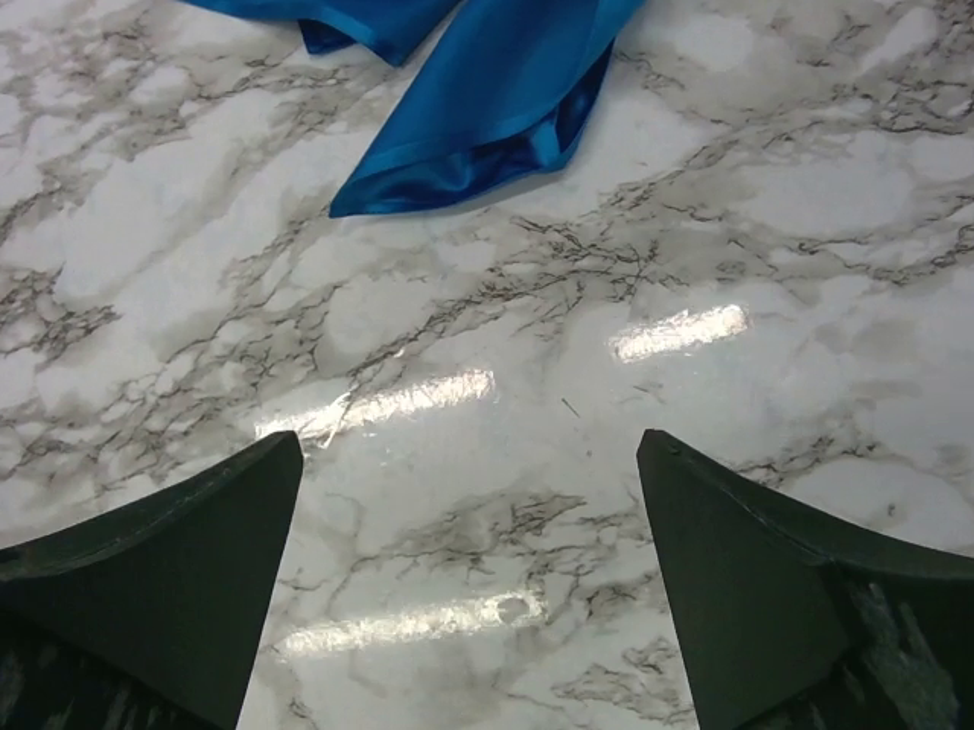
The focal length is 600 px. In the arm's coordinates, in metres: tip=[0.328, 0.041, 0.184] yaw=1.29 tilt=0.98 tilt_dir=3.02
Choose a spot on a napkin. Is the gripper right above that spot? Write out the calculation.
Napkin: pixel (472, 92)
Where the gripper would land: (552, 433)
Error right in the picture ≈ -0.034 m
Error up in the picture ≈ 0.175 m
Picture right, in the arm's axes = (cos(yaw), sin(yaw)) = (cos(1.29), sin(1.29)) = (0.277, 0.961)
Picture up, in the arm's axes = (-sin(yaw), cos(yaw)) = (-0.961, 0.277)
Move = error right × picture right + error up × picture up = -0.034 × (0.277, 0.961) + 0.175 × (-0.961, 0.277) = (-0.178, 0.016) m
Target = tip + move = (0.328, 0.041) + (-0.178, 0.016) = (0.150, 0.057) m
Length of the move = √((-0.178)² + 0.016²) = 0.179 m
Lined up (within 0.02 m)? 0.179 ≥ 0.02, so no
